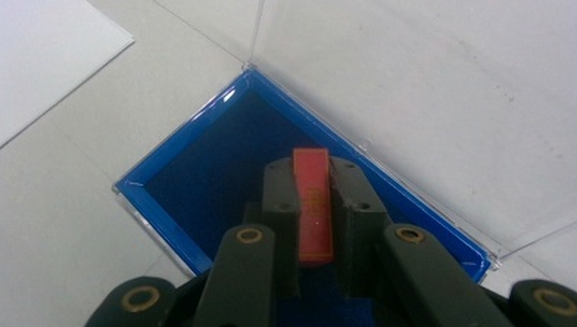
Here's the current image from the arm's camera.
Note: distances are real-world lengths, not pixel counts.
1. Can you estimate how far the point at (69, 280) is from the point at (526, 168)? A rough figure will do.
22 centimetres
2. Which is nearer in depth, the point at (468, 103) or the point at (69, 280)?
The point at (69, 280)
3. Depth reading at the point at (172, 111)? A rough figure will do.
17 centimetres
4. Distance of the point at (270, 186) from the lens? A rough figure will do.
9 centimetres
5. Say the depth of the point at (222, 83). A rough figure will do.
17 centimetres
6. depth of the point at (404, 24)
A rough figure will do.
18 centimetres
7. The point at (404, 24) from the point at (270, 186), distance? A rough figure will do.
15 centimetres
